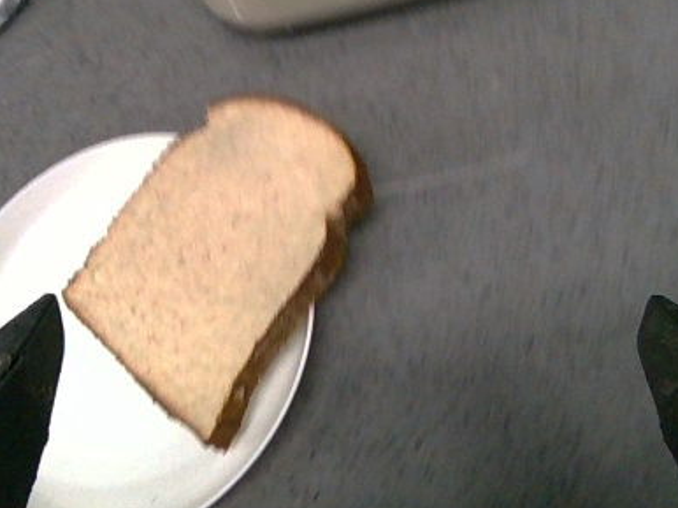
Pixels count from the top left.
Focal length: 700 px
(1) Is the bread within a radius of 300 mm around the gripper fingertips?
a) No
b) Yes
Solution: b) Yes
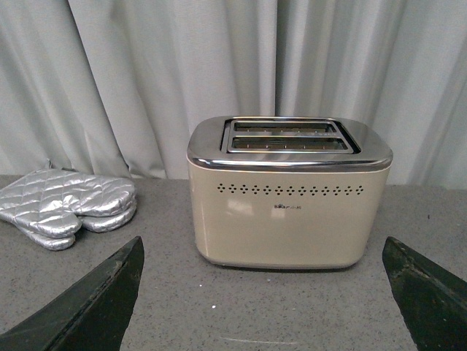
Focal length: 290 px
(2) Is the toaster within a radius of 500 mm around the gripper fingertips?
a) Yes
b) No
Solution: a) Yes
